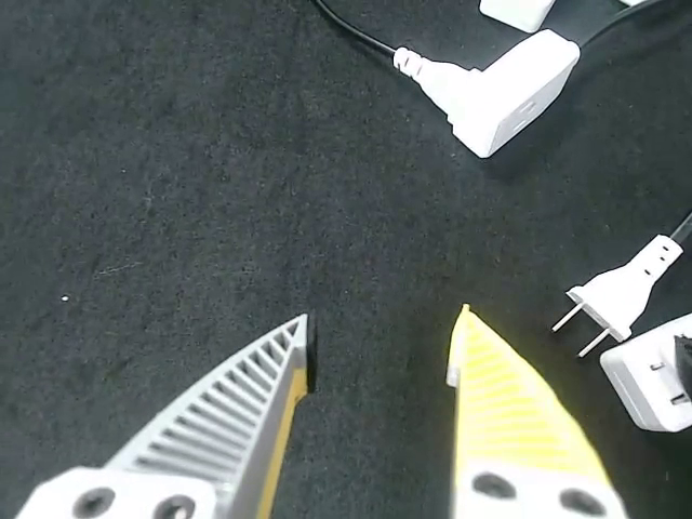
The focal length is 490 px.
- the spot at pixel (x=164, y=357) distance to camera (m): 0.19
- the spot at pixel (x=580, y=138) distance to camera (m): 0.21
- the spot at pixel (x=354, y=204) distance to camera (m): 0.21
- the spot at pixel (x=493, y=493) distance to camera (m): 0.07
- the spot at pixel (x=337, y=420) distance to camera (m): 0.18
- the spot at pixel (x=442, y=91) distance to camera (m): 0.20
